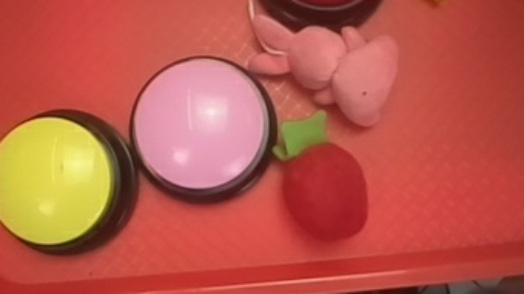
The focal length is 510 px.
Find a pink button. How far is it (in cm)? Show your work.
Location: (201, 123)
Edge pixels: (131, 128), (275, 128)
Apparent size = 275 - 131 = 144 px
True size ≈ 8.0 cm
Distance from the camera = focal length · true size / apparent size = 510 · 8.0 / 144 = 28.3 cm
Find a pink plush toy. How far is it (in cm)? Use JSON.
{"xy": [335, 68], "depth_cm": 28.5}
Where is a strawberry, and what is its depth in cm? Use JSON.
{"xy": [325, 187], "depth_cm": 27.8}
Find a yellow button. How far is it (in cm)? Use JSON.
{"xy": [54, 179], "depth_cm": 27.7}
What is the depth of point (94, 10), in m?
0.313
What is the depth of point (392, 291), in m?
0.307
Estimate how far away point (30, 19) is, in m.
0.312
